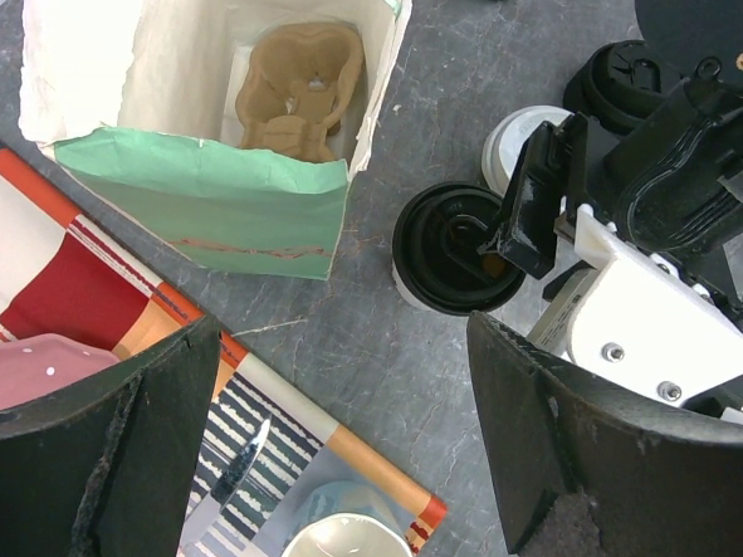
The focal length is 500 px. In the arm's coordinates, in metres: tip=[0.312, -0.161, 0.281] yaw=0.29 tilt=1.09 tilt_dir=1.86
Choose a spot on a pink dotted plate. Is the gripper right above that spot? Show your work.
Pink dotted plate: pixel (11, 374)
Spot straight below the gripper: (345, 353)
Offset right in the picture ≈ -0.267 m
Offset up in the picture ≈ -0.016 m
Picture right, in the arm's axes = (cos(yaw), sin(yaw)) = (cos(0.29), sin(0.29)) = (0.958, 0.286)
Picture up, in the arm's axes = (-sin(yaw), cos(yaw)) = (-0.286, 0.958)
Move = offset right × picture right + offset up × picture up = -0.267 × (0.958, 0.286) + (-0.016) × (-0.286, 0.958) = (-0.251, -0.092) m
Goal = tip + move = (0.312, -0.161) + (-0.251, -0.092) = (0.061, -0.253) m
Length of the move = √((-0.251)² + (-0.092)²) = 0.267 m
Lined up (within 0.02 m)? 0.267 ≥ 0.02, so no
